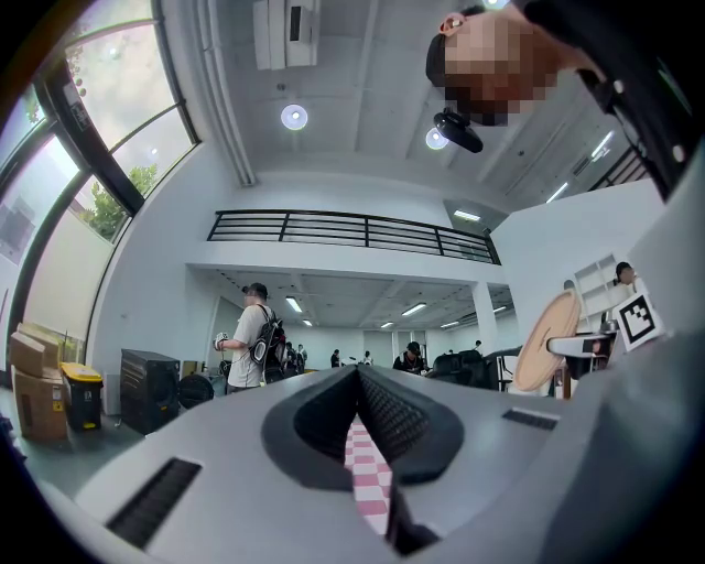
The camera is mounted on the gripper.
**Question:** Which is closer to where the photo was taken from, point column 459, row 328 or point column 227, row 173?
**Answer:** point column 227, row 173

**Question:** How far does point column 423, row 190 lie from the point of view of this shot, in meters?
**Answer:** 3.73

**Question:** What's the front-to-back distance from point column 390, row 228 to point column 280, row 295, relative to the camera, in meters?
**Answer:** 1.15

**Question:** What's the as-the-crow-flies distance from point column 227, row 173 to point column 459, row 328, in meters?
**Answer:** 9.16

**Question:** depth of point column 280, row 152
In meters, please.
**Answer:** 3.63

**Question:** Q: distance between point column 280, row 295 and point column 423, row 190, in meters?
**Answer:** 4.67

